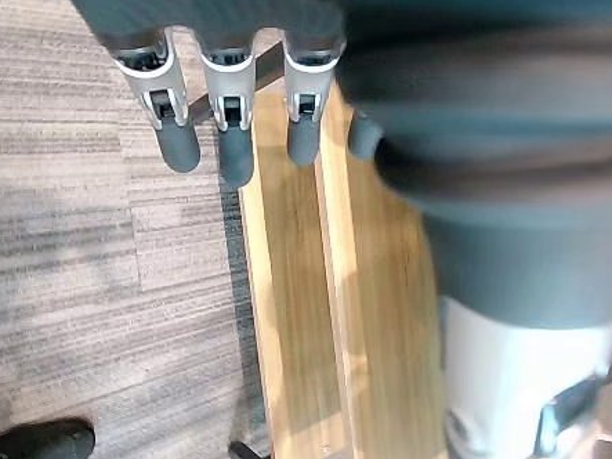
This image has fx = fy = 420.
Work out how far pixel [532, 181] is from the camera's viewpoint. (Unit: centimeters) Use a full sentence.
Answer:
The camera's distance to pixel [532, 181] comes out to 4.8 cm.
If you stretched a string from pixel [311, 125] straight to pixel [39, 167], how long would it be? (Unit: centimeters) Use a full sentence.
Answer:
In the real scene, pixel [311, 125] and pixel [39, 167] are separated by 45.8 cm, point to point.
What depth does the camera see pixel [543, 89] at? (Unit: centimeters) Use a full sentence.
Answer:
Pixel [543, 89] is at a depth of 4.3 cm.
